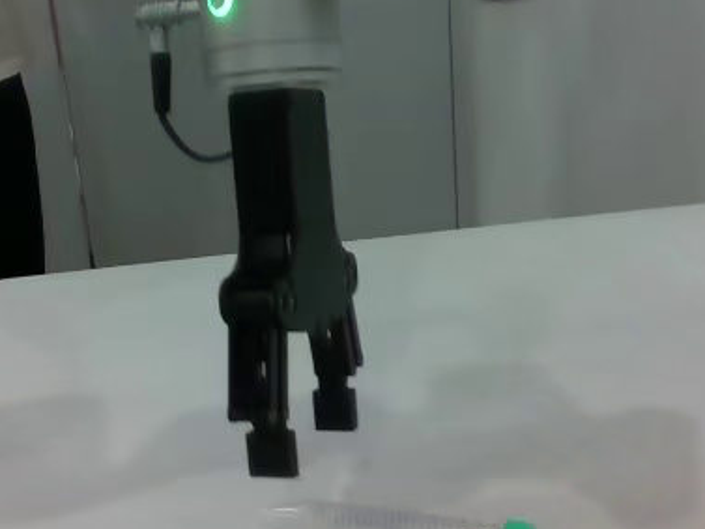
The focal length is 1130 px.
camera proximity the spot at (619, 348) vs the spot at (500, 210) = the spot at (619, 348)
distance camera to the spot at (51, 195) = 2.08 m
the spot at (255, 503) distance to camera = 0.52 m
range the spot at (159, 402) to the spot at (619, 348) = 0.26 m
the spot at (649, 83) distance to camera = 1.20 m
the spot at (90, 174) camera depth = 2.06 m
